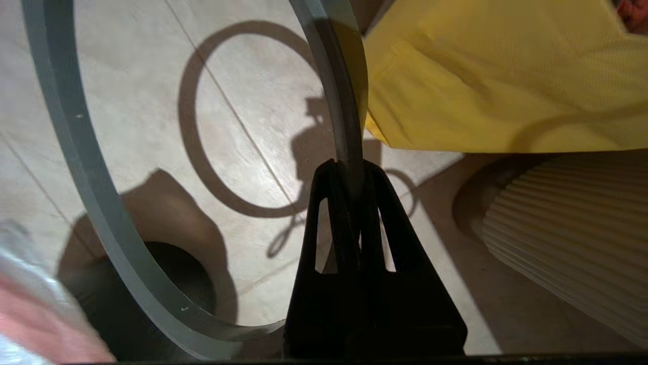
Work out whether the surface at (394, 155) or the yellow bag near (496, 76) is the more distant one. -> surface at (394, 155)
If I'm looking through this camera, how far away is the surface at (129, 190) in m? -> 0.492
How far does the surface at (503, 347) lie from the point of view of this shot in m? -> 0.579
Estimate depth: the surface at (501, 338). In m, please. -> 0.574
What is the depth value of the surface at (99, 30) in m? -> 0.450
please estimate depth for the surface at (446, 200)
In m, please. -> 0.533
